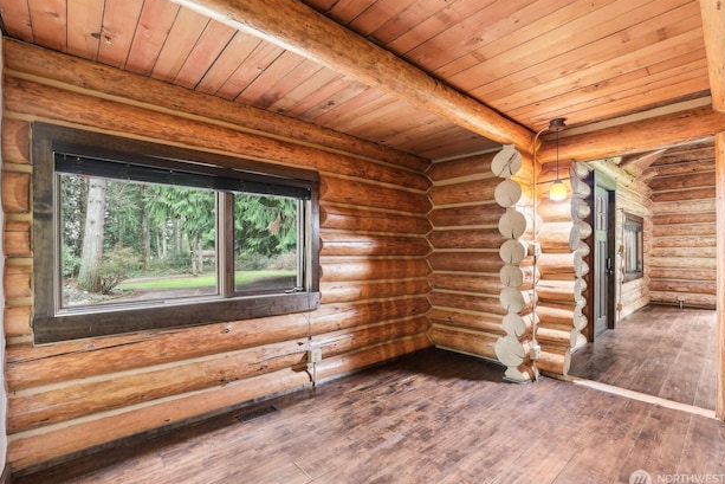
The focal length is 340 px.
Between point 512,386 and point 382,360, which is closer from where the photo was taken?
point 512,386

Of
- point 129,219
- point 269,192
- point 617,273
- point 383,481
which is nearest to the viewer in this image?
point 383,481

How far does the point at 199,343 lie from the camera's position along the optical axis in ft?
9.22

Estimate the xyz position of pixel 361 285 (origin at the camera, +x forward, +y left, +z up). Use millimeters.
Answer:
(4050, 17, -518)

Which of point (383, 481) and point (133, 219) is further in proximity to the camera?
point (133, 219)

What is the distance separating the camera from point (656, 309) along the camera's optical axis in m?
7.84

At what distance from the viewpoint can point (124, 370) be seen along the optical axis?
8.17 ft

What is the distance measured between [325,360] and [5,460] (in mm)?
2401

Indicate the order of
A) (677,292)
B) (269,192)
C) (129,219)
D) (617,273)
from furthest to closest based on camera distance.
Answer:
1. (677,292)
2. (617,273)
3. (269,192)
4. (129,219)

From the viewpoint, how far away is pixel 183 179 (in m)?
2.78

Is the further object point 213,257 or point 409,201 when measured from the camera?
point 409,201

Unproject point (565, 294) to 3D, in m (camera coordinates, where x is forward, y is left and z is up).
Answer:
(3.84, -2.26, -0.58)

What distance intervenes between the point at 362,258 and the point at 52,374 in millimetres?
2824

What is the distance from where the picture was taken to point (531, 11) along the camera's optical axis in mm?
1936

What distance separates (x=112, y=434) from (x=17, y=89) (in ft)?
7.78

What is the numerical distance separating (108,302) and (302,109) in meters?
2.25

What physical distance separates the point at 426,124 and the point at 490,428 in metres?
2.80

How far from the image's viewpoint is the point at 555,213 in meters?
3.92

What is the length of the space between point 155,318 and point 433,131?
3138 mm

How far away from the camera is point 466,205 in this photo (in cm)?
447

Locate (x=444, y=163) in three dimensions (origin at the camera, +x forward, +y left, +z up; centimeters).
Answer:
(469, -111, 106)

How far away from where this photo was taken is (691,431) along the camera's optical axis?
8.74 ft

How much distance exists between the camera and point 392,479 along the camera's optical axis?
2.11 metres
